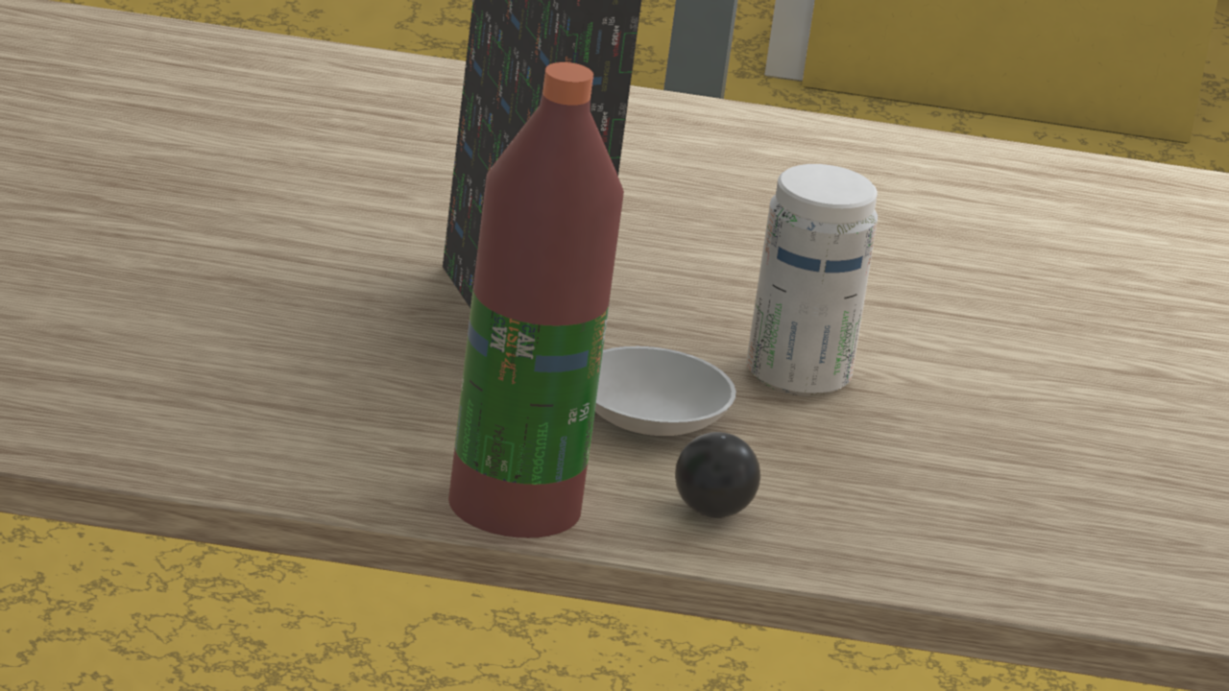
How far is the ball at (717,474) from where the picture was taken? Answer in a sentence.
The depth at the ball at (717,474) is 291 centimeters.
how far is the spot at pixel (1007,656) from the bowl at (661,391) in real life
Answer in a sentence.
Taking depth into account, the bowl at (661,391) and the spot at pixel (1007,656) are 35 centimeters apart.
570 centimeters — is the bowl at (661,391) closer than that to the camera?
Yes
